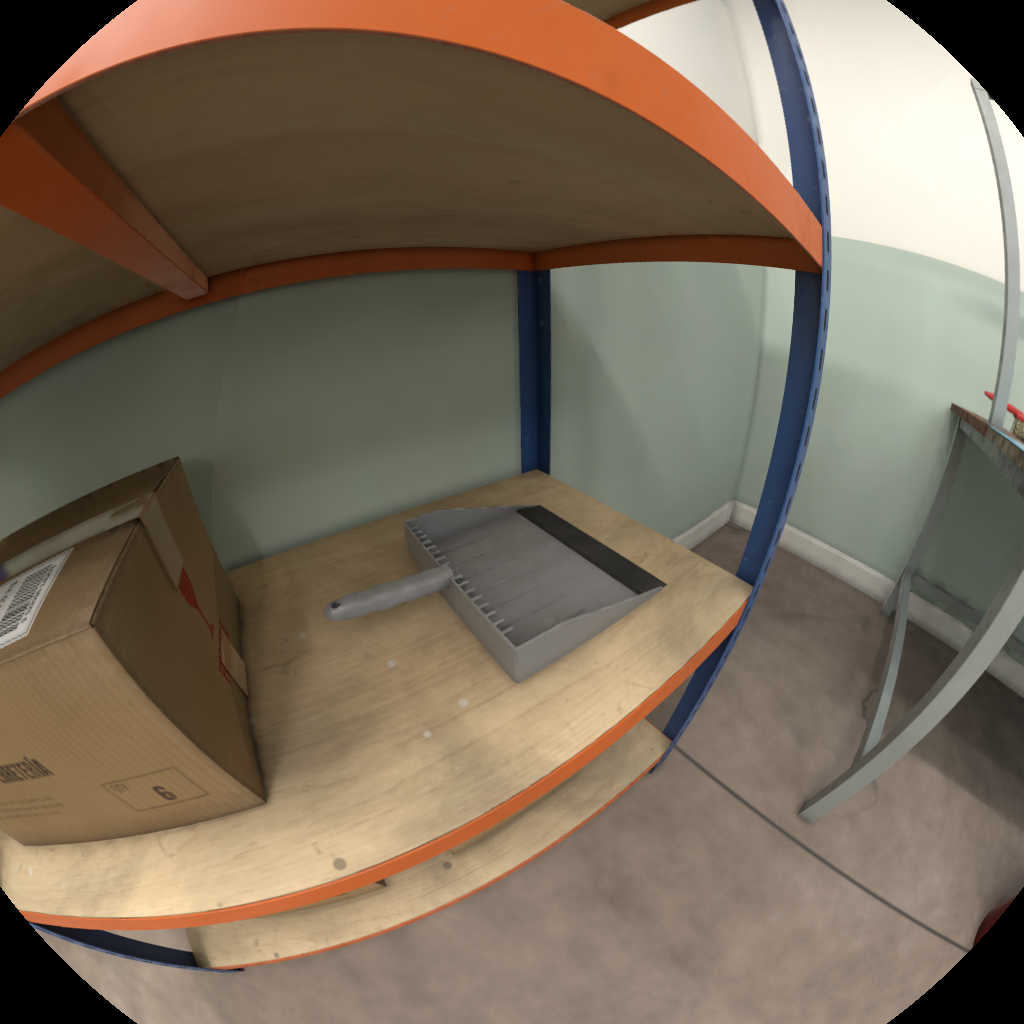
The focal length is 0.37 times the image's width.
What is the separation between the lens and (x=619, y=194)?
22.2 cm

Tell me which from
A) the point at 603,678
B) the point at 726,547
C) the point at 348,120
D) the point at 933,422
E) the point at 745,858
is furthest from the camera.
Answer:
the point at 726,547

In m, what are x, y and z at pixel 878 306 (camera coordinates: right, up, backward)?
(1.164, 0.653, -0.682)

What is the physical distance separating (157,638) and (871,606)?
5.627 feet

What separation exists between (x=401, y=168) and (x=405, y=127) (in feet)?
0.199

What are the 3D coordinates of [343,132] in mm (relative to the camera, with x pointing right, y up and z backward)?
(-80, 180, -104)

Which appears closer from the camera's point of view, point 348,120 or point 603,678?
point 348,120

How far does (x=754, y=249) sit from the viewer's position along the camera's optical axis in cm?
26.5

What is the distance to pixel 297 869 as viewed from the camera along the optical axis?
0.489 feet

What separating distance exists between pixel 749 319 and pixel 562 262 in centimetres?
94.0

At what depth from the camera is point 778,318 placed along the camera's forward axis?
3.324 feet

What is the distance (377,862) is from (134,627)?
0.210m

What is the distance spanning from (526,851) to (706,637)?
45.5cm

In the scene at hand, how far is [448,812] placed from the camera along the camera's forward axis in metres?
0.206

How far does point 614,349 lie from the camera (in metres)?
0.713

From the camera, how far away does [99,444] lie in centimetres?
27.3

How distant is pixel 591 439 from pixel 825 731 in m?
0.929

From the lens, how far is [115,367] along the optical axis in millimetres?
257

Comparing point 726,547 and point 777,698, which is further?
point 726,547

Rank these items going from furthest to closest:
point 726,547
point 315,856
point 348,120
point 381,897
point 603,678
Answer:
1. point 726,547
2. point 381,897
3. point 603,678
4. point 315,856
5. point 348,120

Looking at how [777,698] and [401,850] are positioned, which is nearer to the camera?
[401,850]

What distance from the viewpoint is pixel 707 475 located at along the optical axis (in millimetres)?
1187

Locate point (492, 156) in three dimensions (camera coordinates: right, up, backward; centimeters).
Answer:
(-1.2, 21.4, -15.9)
